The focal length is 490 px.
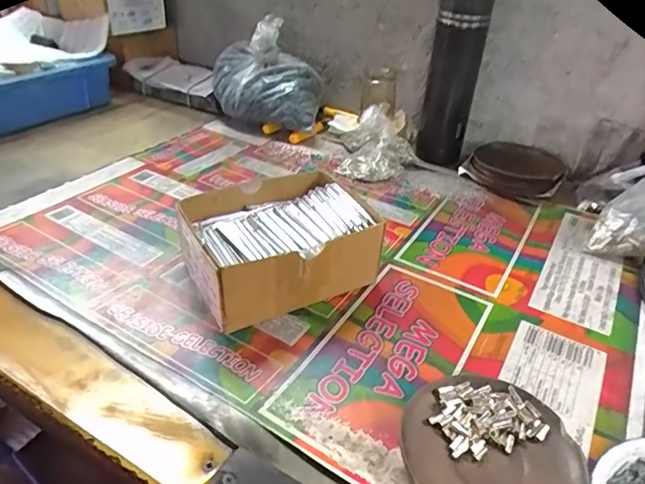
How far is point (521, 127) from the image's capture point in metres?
0.686

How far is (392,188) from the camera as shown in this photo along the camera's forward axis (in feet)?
2.041

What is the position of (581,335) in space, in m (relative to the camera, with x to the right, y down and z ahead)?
(0.227, 0.082, 0.426)

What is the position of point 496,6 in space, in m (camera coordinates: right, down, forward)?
(0.217, -0.294, 0.606)

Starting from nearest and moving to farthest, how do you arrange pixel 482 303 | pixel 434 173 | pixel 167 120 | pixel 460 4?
1. pixel 482 303
2. pixel 460 4
3. pixel 434 173
4. pixel 167 120

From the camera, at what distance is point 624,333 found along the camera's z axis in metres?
0.429

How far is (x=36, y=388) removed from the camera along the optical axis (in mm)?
347

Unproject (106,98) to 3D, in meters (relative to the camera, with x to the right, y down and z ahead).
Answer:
(-0.355, -0.235, 0.801)

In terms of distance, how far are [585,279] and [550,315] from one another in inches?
3.02

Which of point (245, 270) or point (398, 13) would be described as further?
point (398, 13)

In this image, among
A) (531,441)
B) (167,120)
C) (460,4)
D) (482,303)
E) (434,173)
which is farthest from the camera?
(167,120)

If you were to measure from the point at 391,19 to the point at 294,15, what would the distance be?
0.155 metres

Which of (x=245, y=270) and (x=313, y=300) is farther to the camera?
(x=313, y=300)

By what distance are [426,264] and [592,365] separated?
0.174 meters

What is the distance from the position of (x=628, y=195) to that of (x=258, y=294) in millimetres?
416

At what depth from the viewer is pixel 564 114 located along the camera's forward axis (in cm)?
64.1

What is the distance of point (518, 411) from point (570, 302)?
6.54 inches

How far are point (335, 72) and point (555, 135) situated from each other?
0.337 metres

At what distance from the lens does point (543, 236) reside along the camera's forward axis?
0.554 metres

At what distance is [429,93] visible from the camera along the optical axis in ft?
2.166

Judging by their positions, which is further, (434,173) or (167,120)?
(167,120)

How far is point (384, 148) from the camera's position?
2.090 ft

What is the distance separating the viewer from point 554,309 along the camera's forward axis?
1.484 ft
